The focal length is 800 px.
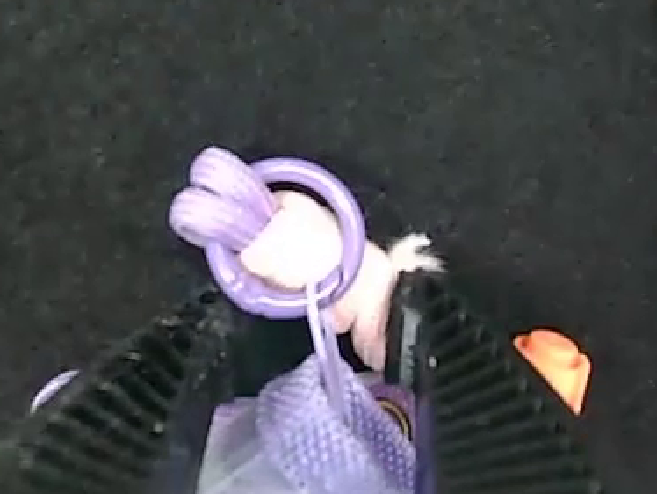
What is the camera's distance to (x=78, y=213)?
141 millimetres

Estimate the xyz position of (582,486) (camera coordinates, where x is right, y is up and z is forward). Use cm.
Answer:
(2.8, -2.7, 9.2)

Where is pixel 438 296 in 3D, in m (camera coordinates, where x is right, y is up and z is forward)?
(0.017, -0.008, 0.126)

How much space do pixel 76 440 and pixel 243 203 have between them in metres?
0.045

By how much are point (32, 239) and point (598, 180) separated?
103mm

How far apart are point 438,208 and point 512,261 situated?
17 millimetres

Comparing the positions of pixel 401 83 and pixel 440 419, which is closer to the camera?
pixel 440 419

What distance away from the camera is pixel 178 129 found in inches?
5.45

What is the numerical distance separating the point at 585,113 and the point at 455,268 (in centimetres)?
3.6

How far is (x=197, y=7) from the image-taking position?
0.436 ft

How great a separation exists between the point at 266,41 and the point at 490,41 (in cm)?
3.9

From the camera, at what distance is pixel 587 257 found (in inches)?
5.89

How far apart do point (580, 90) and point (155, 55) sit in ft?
0.246

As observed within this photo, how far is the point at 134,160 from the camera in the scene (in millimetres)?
139

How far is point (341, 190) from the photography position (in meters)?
0.129

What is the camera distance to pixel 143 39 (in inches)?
5.25

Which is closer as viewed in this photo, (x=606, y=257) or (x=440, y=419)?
(x=440, y=419)

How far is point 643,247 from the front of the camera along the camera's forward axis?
149mm

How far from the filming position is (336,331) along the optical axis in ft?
0.445

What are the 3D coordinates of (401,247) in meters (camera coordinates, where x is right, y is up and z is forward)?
(0.013, 0.000, 0.147)
